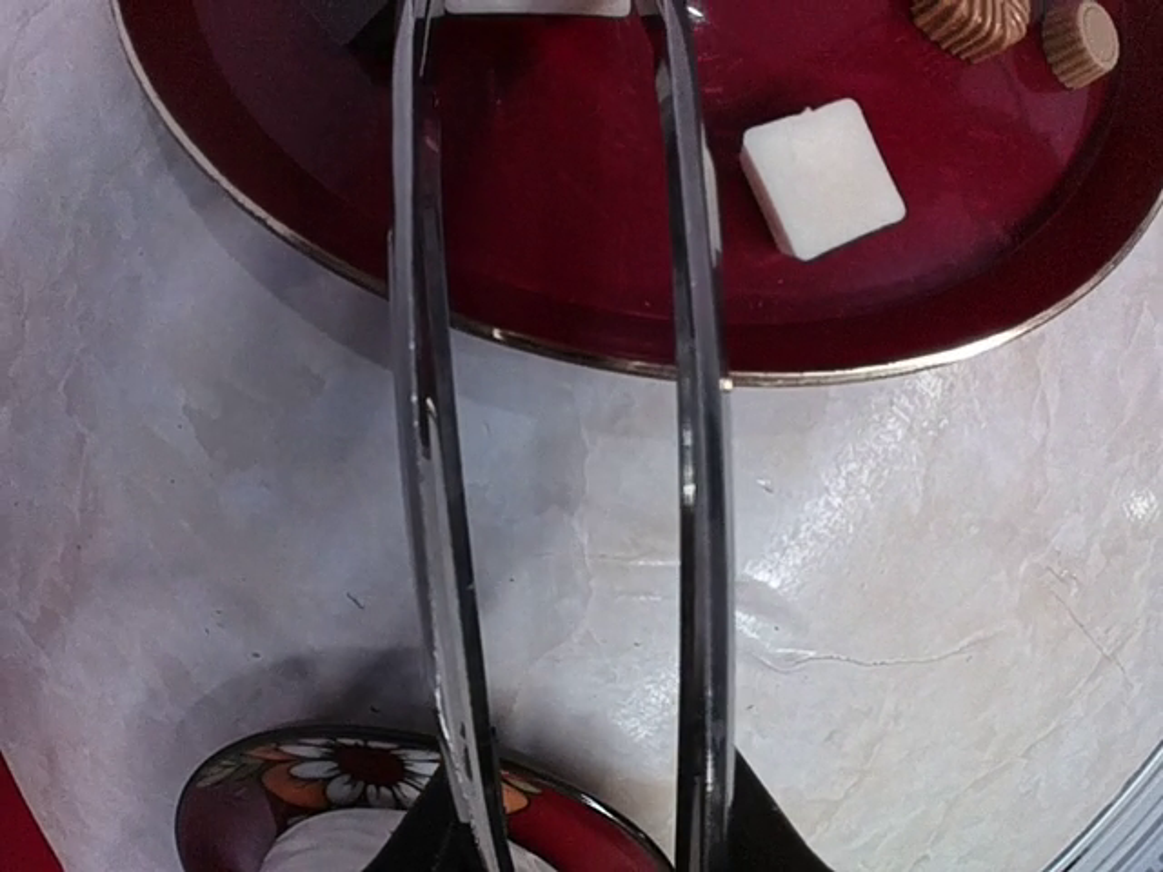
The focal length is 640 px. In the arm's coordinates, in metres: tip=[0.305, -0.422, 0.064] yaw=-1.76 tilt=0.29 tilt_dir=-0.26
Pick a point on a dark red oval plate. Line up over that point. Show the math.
Dark red oval plate: pixel (1031, 180)
Going straight down, the gripper lands at: (583, 611)
Error right in the image ≈ 0.117 m
Error up in the image ≈ 0.107 m
Image right, in the arm's axes = (cos(yaw), sin(yaw)) = (cos(-1.76), sin(-1.76)) = (-0.188, -0.982)
Image up, in the arm's axes = (-sin(yaw), cos(yaw)) = (0.982, -0.188)
Move = error right × image right + error up × image up = 0.117 × (-0.188, -0.982) + 0.107 × (0.982, -0.188) = (0.083, -0.135) m
Goal = tip + move = (0.305, -0.422) + (0.083, -0.135) = (0.388, -0.557) m
Distance to move = √(0.083² + (-0.135)²) = 0.158 m
Lined up before moving (within 0.02 m)? 0.158 ≥ 0.02, so no
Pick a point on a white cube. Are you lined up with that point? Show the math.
White cube: pixel (813, 164)
Going straight down, the gripper lands at: (583, 611)
Error right in the image ≈ 0.046 m
Error up in the image ≈ 0.098 m
Image right, in the arm's axes = (cos(yaw), sin(yaw)) = (cos(-1.76), sin(-1.76)) = (-0.188, -0.982)
Image up, in the arm's axes = (-sin(yaw), cos(yaw)) = (0.982, -0.188)
Move = error right × image right + error up × image up = 0.046 × (-0.188, -0.982) + 0.098 × (0.982, -0.188) = (0.088, -0.064) m
Goal = tip + move = (0.305, -0.422) + (0.088, -0.064) = (0.393, -0.486) m
Distance to move = √(0.088² + (-0.064)²) = 0.109 m
Lined up (within 0.02 m)? 0.109 ≥ 0.02, so no
